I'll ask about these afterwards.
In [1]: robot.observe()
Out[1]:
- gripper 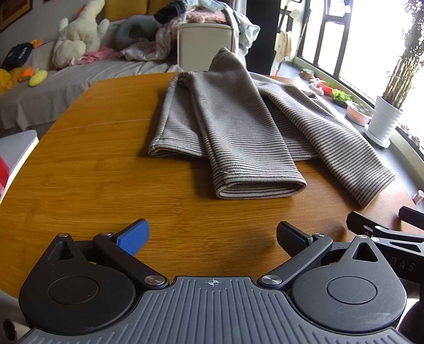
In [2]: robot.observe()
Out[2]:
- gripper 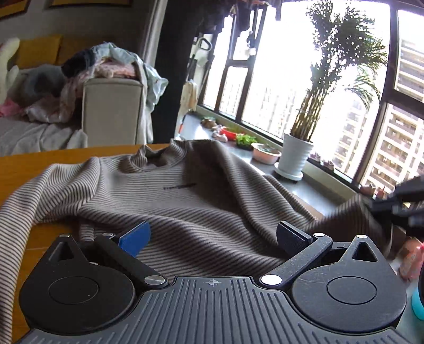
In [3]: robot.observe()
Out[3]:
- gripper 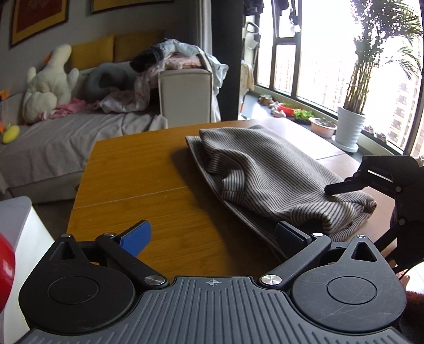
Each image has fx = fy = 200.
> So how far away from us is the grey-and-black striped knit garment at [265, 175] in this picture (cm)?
27.8 centimeters
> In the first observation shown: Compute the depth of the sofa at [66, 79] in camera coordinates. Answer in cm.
79.0 centimeters
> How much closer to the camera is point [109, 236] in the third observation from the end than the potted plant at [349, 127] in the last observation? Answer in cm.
140.4 centimeters
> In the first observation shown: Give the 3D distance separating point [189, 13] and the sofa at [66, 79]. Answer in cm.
74.6 centimeters
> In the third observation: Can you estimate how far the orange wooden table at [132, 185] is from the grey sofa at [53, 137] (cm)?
81.0 centimeters
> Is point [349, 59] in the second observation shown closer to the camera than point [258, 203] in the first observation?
nope
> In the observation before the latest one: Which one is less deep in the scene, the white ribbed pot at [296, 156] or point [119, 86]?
point [119, 86]
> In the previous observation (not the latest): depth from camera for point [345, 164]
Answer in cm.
165.0 centimeters
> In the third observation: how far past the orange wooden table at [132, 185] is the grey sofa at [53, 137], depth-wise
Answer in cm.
43.1 centimeters
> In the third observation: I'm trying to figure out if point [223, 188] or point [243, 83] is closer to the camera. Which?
point [223, 188]
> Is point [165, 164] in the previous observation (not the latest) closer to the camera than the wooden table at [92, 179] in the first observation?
nope
